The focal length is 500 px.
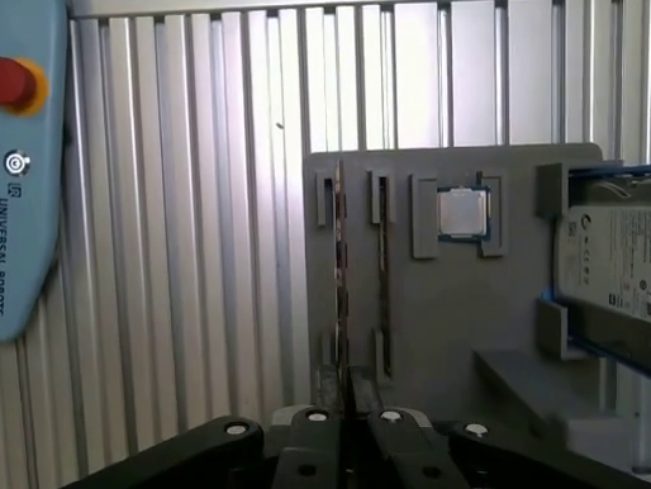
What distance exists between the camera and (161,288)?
36.1cm

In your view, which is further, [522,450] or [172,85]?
[172,85]

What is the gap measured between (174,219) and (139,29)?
13.6 centimetres

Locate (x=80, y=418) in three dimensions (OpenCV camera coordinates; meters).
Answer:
(-0.187, 0.133, 0.372)

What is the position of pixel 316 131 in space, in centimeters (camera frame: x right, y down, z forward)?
(-0.7, -8.0, 35.5)

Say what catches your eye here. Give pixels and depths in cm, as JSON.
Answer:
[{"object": "square silver processor", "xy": [460, 214], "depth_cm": 34.7}, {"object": "silver hard drive", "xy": [621, 264], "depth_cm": 28.1}, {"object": "grey fixture", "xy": [433, 314], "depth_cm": 36.0}]

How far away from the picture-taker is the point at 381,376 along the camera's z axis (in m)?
0.351

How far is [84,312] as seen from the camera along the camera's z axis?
1.186ft

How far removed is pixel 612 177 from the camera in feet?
0.951

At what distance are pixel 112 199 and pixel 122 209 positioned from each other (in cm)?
1.0

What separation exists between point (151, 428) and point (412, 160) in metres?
0.275

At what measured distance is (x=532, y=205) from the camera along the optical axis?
0.354 metres

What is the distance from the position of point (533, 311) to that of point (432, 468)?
0.297 m

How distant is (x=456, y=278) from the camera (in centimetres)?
35.8

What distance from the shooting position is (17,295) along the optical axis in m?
0.329

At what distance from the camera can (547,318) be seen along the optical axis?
0.346 m

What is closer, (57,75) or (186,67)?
(57,75)

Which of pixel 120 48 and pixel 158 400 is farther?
pixel 158 400
